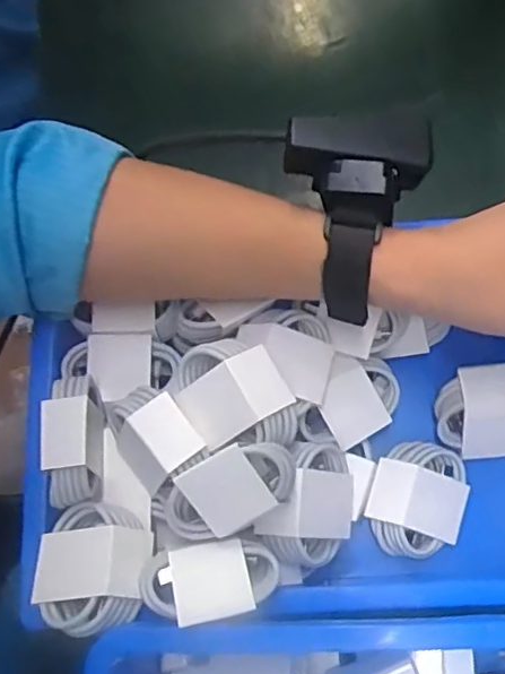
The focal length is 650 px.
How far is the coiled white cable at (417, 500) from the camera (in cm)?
37.2
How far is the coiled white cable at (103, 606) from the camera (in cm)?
32.0
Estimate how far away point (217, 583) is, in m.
0.305
